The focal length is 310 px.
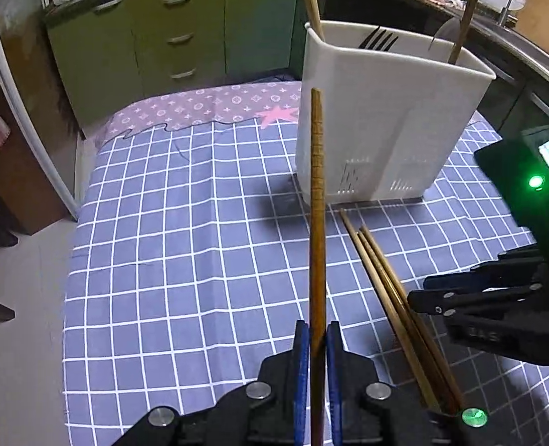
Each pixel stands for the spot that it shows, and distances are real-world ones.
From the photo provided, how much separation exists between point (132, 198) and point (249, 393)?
0.275 metres

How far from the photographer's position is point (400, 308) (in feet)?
0.747

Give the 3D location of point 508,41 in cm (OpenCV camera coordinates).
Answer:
(67.9, -59.6, 62.1)

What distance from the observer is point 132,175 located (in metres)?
0.319

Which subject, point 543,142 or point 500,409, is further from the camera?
point 500,409

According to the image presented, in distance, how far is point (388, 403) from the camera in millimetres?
66

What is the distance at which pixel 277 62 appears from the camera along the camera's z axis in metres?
1.731

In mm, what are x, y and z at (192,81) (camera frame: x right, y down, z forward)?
(-485, -808, 1596)

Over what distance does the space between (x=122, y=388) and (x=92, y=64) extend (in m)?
1.592

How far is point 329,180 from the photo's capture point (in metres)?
0.262

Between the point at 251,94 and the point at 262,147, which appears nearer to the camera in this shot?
the point at 262,147

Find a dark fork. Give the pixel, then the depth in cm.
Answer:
(376, 39), 20.8 cm

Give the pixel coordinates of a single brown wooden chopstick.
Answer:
(317, 238)

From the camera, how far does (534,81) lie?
1.734 ft

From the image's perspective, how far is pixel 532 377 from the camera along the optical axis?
0.183 meters

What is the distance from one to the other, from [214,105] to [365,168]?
0.240m

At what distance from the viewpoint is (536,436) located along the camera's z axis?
0.148 m

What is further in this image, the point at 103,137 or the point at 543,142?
the point at 103,137

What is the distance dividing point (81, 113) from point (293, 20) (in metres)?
1.273
